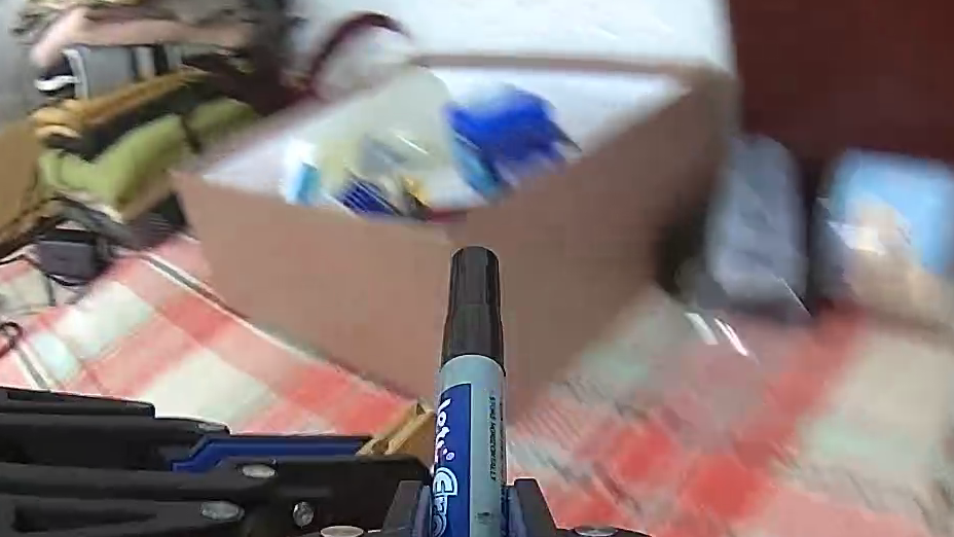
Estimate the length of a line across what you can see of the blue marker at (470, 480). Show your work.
Physical size ≈ 1.2 cm
Endpoints: (432, 480), (506, 480)
Apparent size = 506 − 432 = 74 px
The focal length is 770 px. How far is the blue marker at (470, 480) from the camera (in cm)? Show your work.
Depth = focal length × physical size / apparent size = 770 × 1.2 / 74 = 12.5 cm
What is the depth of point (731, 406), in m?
0.368
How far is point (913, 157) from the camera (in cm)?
38.9
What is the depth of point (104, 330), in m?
0.609
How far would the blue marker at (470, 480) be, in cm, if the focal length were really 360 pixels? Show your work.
Depth = focal length × physical size / apparent size = 360 × 1.2 / 74 = 5.8 cm
